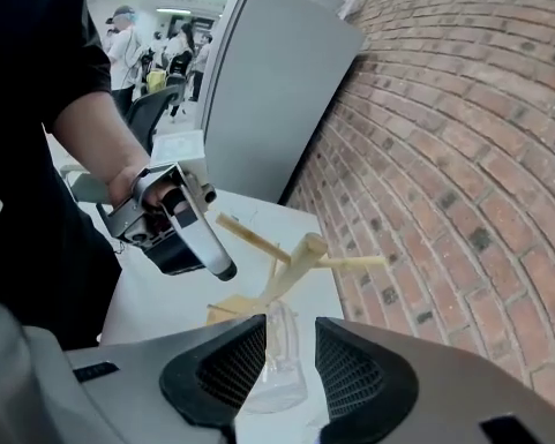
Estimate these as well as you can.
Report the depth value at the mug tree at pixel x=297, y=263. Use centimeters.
The mug tree at pixel x=297, y=263 lies at roughly 13.5 cm from the camera.
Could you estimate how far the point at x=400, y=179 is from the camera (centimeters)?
The point at x=400, y=179 lies at roughly 38.8 cm from the camera.
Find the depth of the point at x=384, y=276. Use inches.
The estimated depth of the point at x=384, y=276 from the camera is 15.0 in.
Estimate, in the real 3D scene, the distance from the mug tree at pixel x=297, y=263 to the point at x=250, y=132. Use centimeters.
The distance from the mug tree at pixel x=297, y=263 to the point at x=250, y=132 is 81.2 cm.
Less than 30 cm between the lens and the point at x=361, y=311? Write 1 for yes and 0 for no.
0
